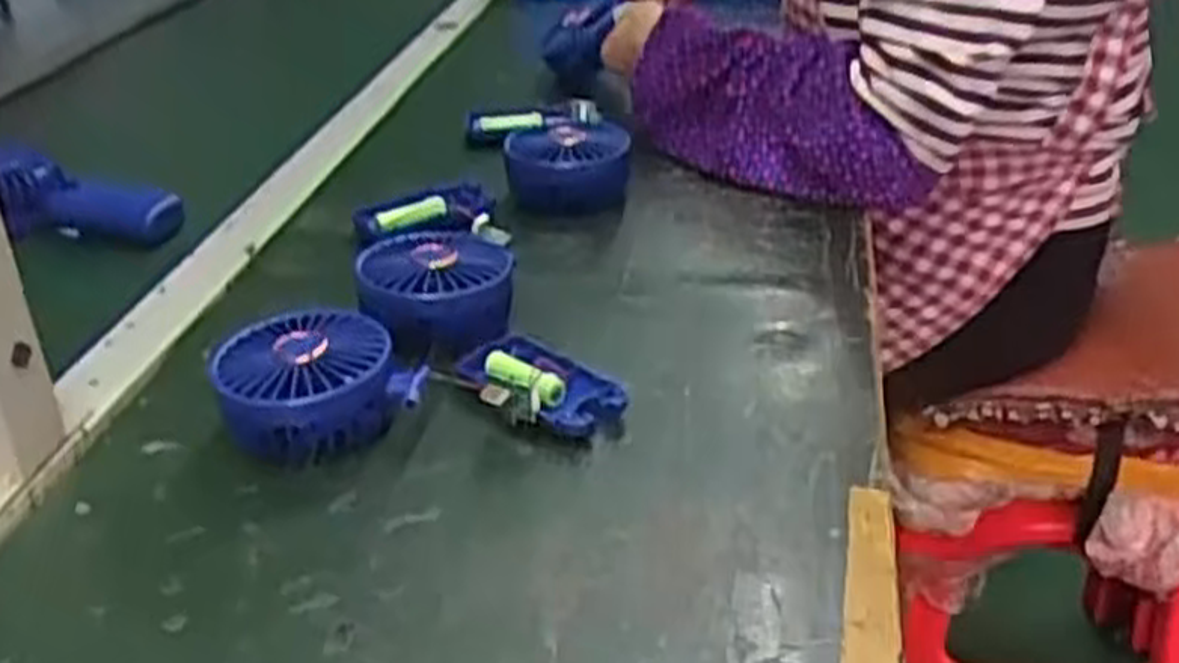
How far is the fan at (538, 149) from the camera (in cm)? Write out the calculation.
Edge pixels: (466, 143), (631, 143)
True size ~ 11.8 cm
Size in the image = 631 - 466 = 165 px
Focal length ~ 1190 px
Depth = focal length * true size / size in the image = 1190 * 11.8 / 165 = 85.1 cm
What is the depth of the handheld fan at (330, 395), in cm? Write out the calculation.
Edge pixels: (209, 379), (426, 379)
True size ~ 10.5 cm
Size in the image = 426 - 209 = 217 px
Depth = focal length * true size / size in the image = 1190 * 10.5 / 217 = 57.6 cm
